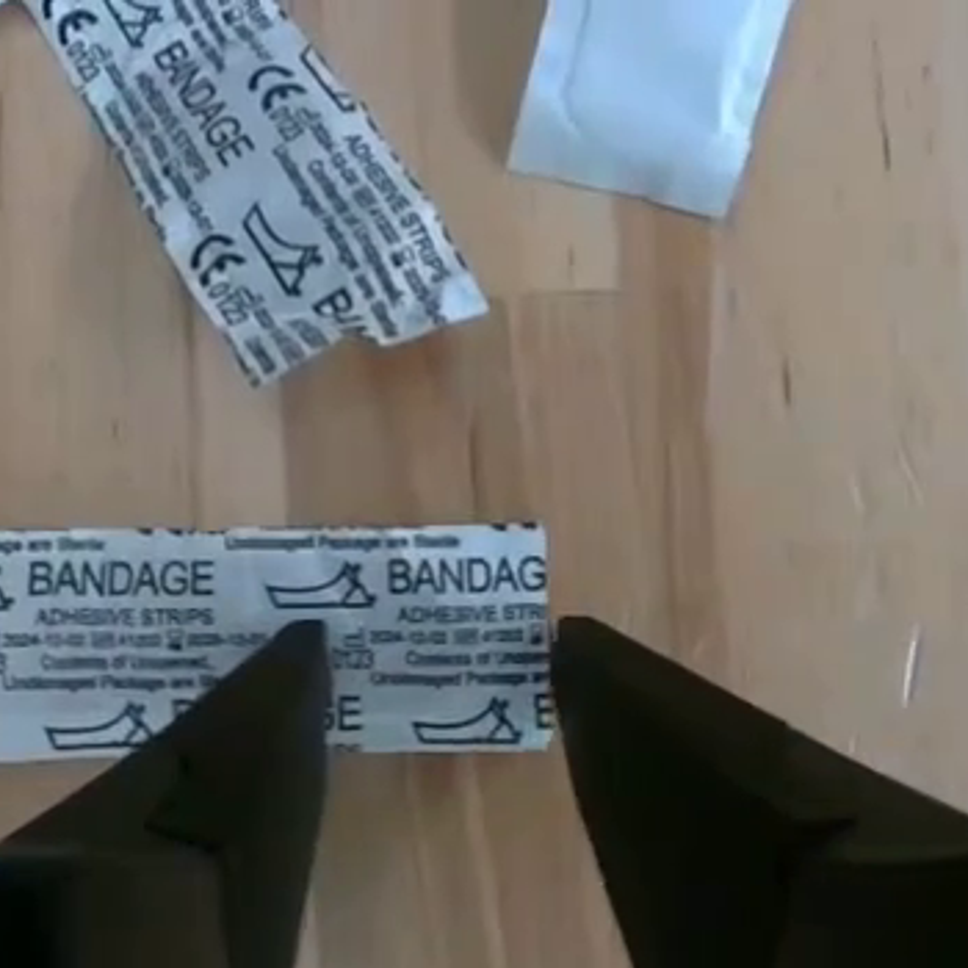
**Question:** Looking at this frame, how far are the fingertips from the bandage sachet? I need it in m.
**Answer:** Approximately 0.034 m.

